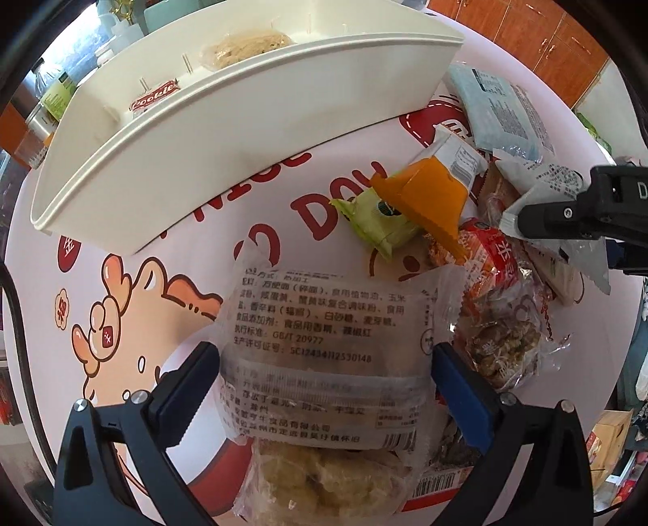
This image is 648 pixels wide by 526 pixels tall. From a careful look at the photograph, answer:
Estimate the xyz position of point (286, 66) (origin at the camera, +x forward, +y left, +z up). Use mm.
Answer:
(86, 17, 97)

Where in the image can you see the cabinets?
(534,36)

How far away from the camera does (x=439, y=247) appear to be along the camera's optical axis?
0.127m

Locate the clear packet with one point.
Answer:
(324,344)

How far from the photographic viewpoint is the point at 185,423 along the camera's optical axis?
0.068m

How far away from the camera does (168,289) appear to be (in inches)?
5.51

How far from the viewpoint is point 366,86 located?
0.403 feet

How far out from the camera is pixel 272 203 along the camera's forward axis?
0.154 meters

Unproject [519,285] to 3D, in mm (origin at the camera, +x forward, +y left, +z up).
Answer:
(130, -133, -8)

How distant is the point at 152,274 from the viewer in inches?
5.61

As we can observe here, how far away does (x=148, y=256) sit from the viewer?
14.6 cm

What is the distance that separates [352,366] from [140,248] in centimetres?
16.2

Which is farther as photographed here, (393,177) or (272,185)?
(272,185)

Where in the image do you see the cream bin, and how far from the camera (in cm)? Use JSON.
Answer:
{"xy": [227, 134], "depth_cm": 10.9}

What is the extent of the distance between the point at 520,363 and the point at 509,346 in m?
0.012

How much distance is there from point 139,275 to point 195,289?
52mm

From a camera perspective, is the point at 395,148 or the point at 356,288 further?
the point at 395,148

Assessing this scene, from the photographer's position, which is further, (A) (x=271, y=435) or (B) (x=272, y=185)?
(B) (x=272, y=185)

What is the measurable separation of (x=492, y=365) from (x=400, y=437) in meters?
0.062

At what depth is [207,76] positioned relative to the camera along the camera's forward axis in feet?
0.234
